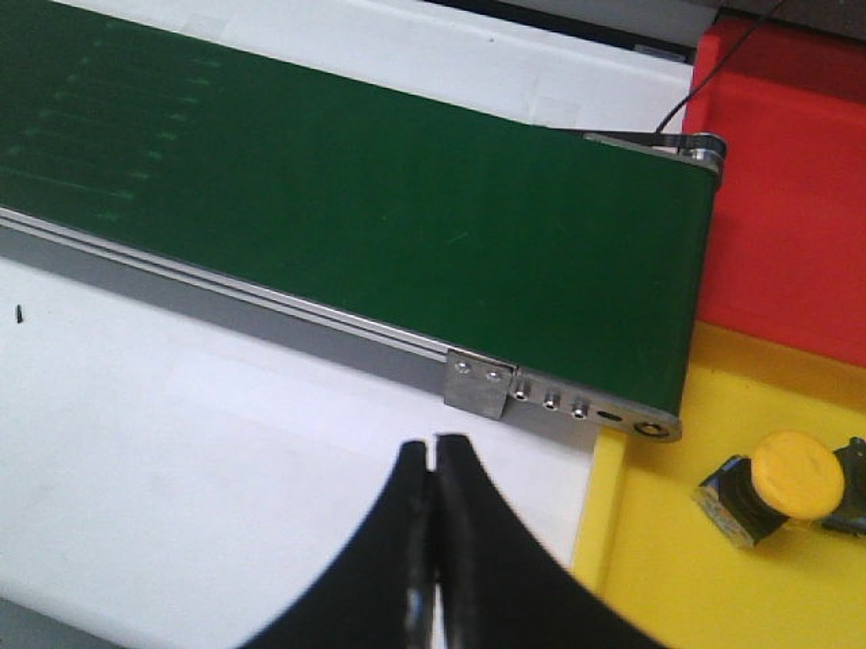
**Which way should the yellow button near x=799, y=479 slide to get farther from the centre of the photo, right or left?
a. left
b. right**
b

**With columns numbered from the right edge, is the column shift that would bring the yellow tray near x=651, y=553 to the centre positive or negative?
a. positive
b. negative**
a

